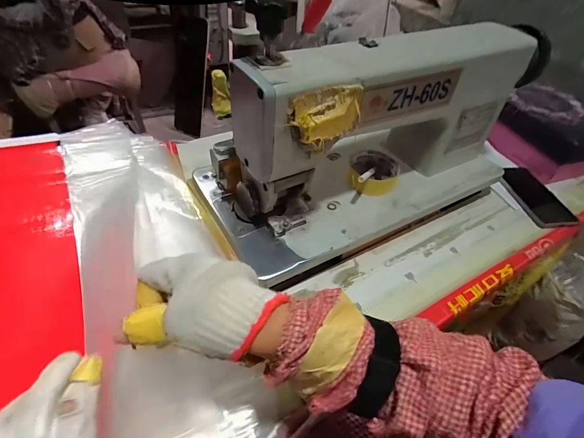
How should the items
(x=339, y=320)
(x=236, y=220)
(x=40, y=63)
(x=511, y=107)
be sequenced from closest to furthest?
(x=339, y=320), (x=236, y=220), (x=511, y=107), (x=40, y=63)

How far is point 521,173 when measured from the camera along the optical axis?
0.72 metres

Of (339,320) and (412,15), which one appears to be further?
(412,15)

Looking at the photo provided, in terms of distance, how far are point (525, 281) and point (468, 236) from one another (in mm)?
319

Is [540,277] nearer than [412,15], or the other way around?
[540,277]

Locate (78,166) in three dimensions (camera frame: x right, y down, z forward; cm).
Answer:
(-31.3, -7.7, 49.5)

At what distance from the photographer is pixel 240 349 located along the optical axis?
224 mm

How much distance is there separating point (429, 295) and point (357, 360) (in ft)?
0.94

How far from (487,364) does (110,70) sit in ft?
5.11

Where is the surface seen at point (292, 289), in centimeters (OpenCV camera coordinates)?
(0.0, 9.7, 46.2)

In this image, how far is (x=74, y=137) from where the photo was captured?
21.73 inches

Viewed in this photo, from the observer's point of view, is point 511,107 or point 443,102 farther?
point 511,107

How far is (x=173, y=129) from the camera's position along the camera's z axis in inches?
79.75

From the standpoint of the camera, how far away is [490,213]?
60.9 cm

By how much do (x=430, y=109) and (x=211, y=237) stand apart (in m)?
0.35

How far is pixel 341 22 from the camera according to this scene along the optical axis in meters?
1.32

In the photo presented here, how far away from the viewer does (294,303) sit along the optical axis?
0.814ft

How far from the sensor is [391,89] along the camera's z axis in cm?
39.3

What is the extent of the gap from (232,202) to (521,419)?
0.39 meters

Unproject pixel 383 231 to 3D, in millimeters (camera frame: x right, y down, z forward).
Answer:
(135, 19, 497)

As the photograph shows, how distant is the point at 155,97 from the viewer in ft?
7.17

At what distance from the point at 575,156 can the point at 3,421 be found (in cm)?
85.9

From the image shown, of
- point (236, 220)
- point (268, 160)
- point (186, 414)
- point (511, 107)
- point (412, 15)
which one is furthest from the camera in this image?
point (412, 15)
